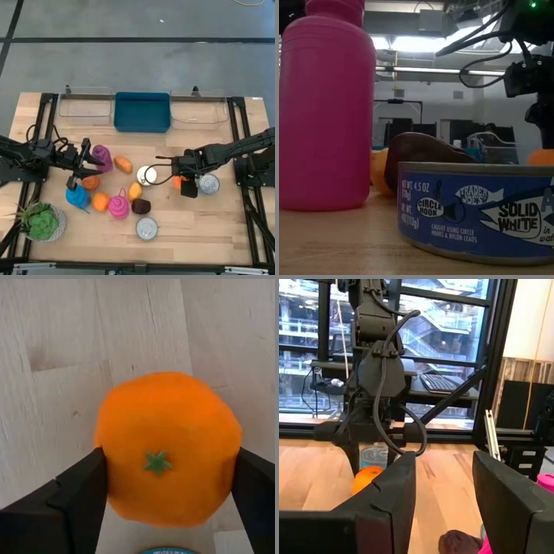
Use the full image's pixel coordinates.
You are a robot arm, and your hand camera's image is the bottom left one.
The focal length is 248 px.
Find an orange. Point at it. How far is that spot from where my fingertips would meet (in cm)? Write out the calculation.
Where the fingertips would meet: pixel (171, 456), depth ≈ 10.9 cm
Orange: pixel (167, 446), depth ≈ 9.2 cm
Forward = object depth − fingertip depth = 9.2 − 10.9 = -1.7 cm
Right of the fingertips ≈ -0.3 cm
Down from the fingertips ≈ -0.7 cm
Distance = √(forward² + right² + down²) = √((-1.7)² + (-0.3)² + (-0.7)²) = 1.9 cm
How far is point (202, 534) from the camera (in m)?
0.143
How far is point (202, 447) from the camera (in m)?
0.091
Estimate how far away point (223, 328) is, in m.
0.121
